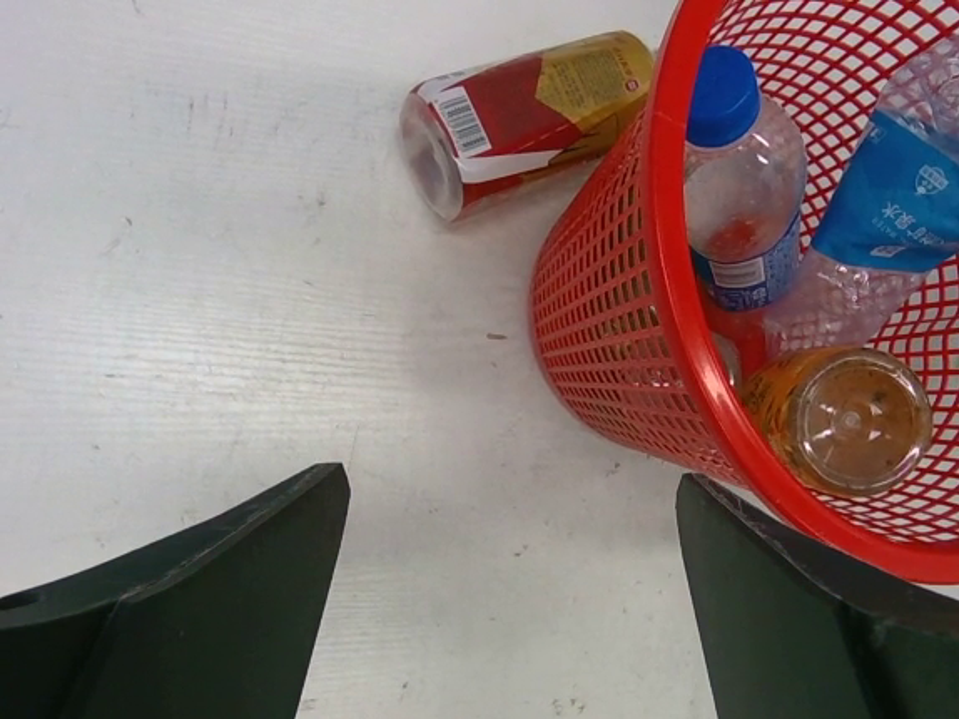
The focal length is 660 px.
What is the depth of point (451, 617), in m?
0.384
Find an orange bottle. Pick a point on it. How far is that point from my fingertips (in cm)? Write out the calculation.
Where the fingertips would meet: pixel (509, 484), depth ≈ 14.9 cm
Orange bottle: pixel (844, 417), depth ≈ 26.9 cm
Forward = object depth - fingertip depth = 26.9 - 14.9 = 12.0 cm
Right of the fingertips ≈ 13.4 cm
Down from the fingertips ≈ -1.4 cm
Distance = √(forward² + right² + down²) = √(12.0² + 13.4² + (-1.4)²) = 18.0 cm
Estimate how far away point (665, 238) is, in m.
0.186
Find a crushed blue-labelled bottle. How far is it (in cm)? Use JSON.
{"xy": [919, 184], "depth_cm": 28.2}
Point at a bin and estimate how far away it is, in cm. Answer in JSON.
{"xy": [617, 318], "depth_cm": 25.6}
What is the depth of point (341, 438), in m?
0.364
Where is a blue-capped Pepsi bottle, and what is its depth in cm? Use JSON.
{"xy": [744, 184], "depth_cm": 25.8}
